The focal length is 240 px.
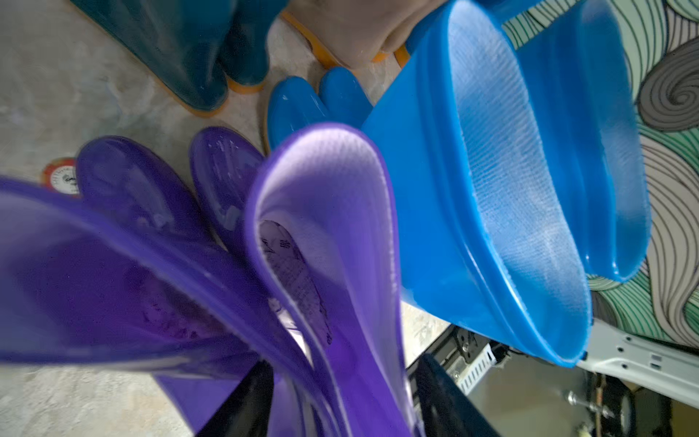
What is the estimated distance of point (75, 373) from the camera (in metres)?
0.237

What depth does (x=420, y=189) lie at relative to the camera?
0.125 meters

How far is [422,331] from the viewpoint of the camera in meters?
0.414

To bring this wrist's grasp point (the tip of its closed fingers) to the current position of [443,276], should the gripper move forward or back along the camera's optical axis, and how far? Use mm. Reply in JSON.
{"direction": "forward", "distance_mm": 46}

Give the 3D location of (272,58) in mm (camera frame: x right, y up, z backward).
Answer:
(-98, 209, -332)

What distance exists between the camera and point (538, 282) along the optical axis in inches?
5.93

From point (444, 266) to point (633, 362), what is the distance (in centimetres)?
39.7

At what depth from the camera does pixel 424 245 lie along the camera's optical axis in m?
0.141

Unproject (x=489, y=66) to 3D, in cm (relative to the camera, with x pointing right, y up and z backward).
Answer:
(6.6, 6.7, -11.2)

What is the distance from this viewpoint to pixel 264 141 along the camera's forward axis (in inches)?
12.68

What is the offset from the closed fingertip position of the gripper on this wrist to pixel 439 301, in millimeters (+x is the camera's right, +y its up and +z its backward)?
(62, 3, -65)

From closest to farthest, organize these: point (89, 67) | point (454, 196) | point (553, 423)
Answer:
1. point (454, 196)
2. point (89, 67)
3. point (553, 423)

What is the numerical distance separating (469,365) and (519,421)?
0.696 feet

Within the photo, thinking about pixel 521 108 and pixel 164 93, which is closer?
pixel 521 108

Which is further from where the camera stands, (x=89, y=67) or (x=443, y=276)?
(x=89, y=67)

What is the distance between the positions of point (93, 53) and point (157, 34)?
12.0 centimetres

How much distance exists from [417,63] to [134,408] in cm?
38.2

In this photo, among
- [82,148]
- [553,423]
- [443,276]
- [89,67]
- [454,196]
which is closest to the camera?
[454,196]

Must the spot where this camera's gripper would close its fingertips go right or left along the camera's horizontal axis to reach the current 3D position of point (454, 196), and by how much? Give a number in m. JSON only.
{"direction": "right", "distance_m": 0.049}

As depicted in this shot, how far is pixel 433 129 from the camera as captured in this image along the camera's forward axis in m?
0.108

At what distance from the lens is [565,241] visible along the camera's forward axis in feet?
0.483

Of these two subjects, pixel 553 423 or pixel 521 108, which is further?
pixel 553 423

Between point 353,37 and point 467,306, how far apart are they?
1.049 feet

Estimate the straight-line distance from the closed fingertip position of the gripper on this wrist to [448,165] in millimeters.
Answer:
87

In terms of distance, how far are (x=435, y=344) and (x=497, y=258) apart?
38.0 centimetres

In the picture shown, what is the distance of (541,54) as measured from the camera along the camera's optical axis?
16.2 cm

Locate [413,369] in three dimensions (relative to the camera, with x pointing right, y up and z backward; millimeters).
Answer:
(112, -223, -400)
